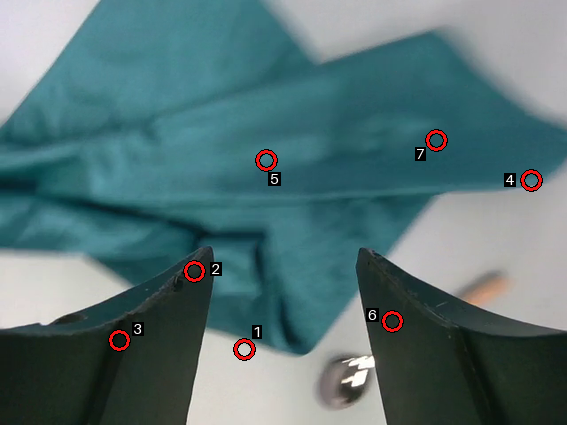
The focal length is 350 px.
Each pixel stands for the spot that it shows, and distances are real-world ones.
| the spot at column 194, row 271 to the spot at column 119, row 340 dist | 5cm |
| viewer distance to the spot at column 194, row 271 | 12cm |
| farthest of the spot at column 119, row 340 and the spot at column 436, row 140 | the spot at column 436, row 140 |
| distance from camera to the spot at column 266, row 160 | 28cm |
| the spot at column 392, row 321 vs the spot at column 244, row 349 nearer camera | the spot at column 392, row 321 |
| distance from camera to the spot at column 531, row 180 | 23cm |
